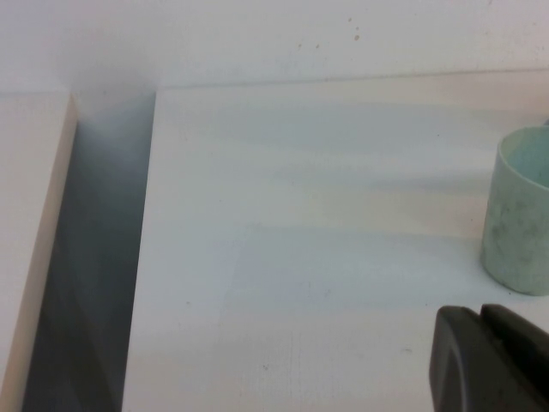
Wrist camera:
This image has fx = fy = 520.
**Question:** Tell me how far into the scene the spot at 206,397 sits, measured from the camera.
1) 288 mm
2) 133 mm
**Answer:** 1)

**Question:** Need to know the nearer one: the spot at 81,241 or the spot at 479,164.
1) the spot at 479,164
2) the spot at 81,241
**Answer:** 1)

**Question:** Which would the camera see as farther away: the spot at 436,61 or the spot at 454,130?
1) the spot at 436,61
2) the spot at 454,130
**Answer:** 1)

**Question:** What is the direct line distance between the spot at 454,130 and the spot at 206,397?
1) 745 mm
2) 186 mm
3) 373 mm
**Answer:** 3)

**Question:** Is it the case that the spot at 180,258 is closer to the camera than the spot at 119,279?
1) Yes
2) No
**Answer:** 1)

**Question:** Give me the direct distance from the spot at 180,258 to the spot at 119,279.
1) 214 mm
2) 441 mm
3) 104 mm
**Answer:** 2)

